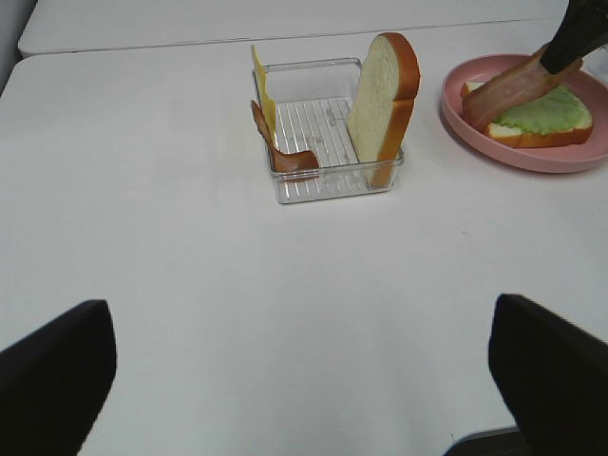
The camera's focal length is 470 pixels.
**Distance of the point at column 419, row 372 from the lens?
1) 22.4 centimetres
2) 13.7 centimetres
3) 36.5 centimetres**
3) 36.5 centimetres

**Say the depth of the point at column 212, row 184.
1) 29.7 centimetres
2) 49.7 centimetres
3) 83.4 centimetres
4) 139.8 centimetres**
2) 49.7 centimetres

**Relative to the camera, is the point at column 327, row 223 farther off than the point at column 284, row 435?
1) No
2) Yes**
2) Yes

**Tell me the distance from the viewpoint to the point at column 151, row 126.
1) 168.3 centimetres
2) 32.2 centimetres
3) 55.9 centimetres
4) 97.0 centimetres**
3) 55.9 centimetres

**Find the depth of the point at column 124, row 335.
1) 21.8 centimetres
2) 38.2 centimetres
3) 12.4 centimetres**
2) 38.2 centimetres

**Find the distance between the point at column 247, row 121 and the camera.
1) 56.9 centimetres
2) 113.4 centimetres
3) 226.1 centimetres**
1) 56.9 centimetres

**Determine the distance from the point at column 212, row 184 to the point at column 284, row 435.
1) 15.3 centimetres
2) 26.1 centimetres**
2) 26.1 centimetres

